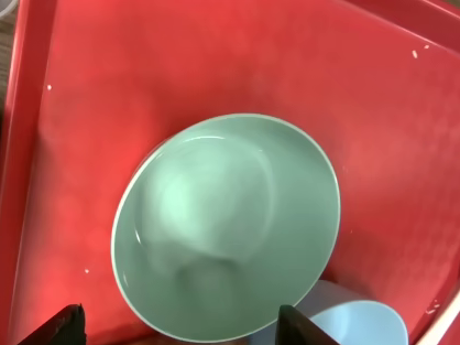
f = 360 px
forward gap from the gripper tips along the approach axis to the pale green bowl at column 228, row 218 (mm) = 121
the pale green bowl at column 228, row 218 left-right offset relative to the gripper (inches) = right by 1
